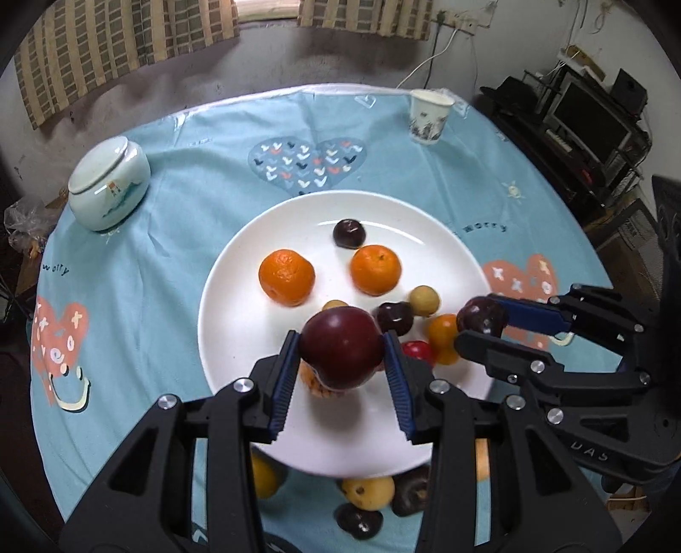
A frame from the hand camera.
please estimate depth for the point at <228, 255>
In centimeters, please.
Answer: 21.4 centimeters.
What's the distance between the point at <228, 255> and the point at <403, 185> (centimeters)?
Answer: 23.4 centimeters.
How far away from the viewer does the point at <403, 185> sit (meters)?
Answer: 0.326 meters.
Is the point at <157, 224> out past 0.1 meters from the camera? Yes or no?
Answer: Yes.
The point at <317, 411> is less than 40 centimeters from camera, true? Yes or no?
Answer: Yes.
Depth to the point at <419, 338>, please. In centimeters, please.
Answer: 22.0 centimeters.
